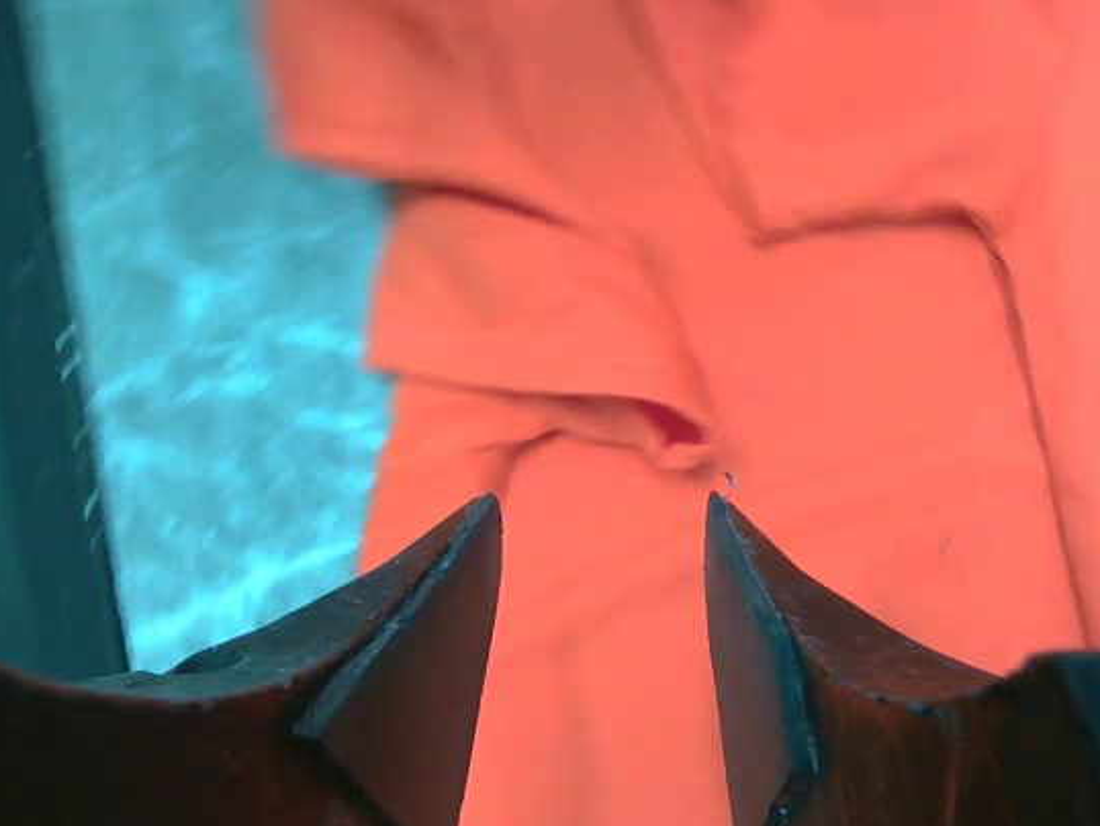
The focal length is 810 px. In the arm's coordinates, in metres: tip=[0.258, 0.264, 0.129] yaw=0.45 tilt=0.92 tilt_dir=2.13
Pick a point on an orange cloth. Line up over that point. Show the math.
Orange cloth: pixel (867, 223)
Going straight down, the gripper lands at: (663, 488)
Offset right in the image ≈ 0.065 m
Offset up in the image ≈ 0.084 m
Image right, in the arm's axes = (cos(yaw), sin(yaw)) = (cos(0.45), sin(0.45)) = (0.900, 0.435)
Image up, in the arm's axes = (-sin(yaw), cos(yaw)) = (-0.435, 0.900)
Move = offset right × image right + offset up × image up = 0.065 × (0.900, 0.435) + 0.084 × (-0.435, 0.900) = (0.022, 0.104) m
Goal = tip + move = (0.258, 0.264) + (0.022, 0.104) = (0.280, 0.368) m
Distance to move = √(0.022² + 0.104²) = 0.106 m
Lined up already (within 0.02 m)? 0.106 ≥ 0.02, so no
